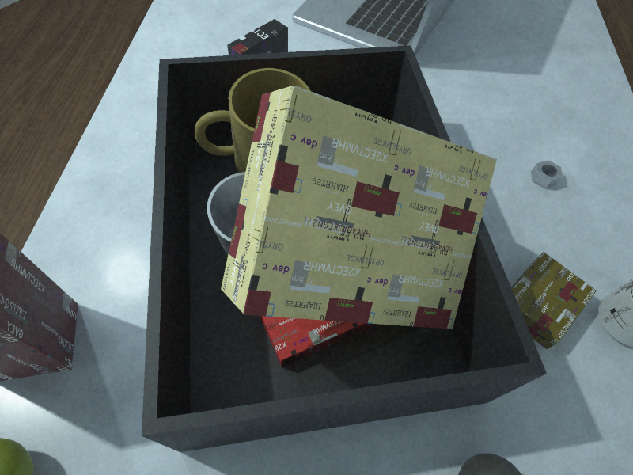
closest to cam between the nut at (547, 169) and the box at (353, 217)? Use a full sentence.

Between the nut at (547, 169) and the box at (353, 217), the lens is nearest to the box.

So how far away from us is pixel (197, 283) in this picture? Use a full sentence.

In this image, the depth of pixel (197, 283) is roughly 0.484 m.

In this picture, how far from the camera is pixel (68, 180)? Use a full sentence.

The distance between the camera and pixel (68, 180) comes out to 0.552 m.

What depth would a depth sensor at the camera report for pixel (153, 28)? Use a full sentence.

As far as I can tell, pixel (153, 28) is 0.718 m from the camera.

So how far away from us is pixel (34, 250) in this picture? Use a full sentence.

The range from the camera to pixel (34, 250) is 0.499 m.

